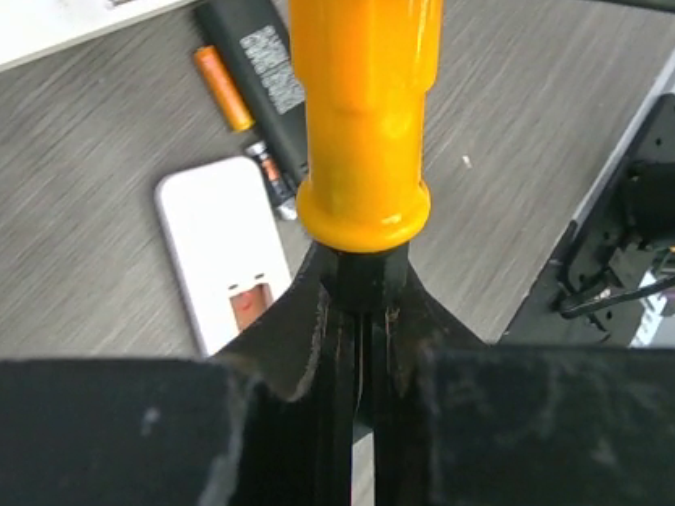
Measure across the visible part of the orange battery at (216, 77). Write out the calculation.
Real span ≈ 4.3 cm
Endpoints: (201, 49), (245, 130)
Span in pixels = √((245 − 201)² + (130 − 49)²) = 92 px
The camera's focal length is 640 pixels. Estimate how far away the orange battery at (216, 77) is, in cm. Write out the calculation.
Depth = focal length × real span / span in pixels = 640 × 4.3 / 92 = 29.9 cm
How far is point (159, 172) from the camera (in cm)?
29.1
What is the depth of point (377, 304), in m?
0.098
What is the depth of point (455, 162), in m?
0.392
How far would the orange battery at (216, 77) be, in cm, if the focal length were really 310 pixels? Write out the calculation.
Depth = focal length × real span / span in pixels = 310 × 4.3 / 92 = 14.5 cm
